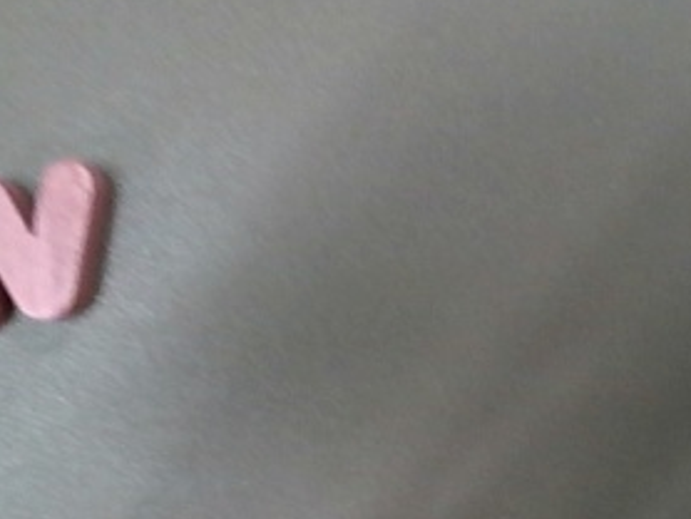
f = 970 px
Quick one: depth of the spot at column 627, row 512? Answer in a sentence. In this image, the depth of the spot at column 627, row 512 is roughly 153mm.
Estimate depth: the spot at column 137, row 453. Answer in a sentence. The spot at column 137, row 453 has a depth from the camera of 153mm.
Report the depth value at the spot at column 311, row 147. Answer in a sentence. The spot at column 311, row 147 has a depth from the camera of 155mm.
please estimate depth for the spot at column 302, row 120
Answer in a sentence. The distance from the camera to the spot at column 302, row 120 is 155mm.
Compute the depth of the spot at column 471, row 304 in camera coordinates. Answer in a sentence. Judging by eye, the spot at column 471, row 304 is 154mm from the camera.
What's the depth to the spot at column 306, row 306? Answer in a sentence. The depth of the spot at column 306, row 306 is 154mm.
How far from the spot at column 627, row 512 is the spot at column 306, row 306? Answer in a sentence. Between the spot at column 306, row 306 and the spot at column 627, row 512, the distance is 61mm.
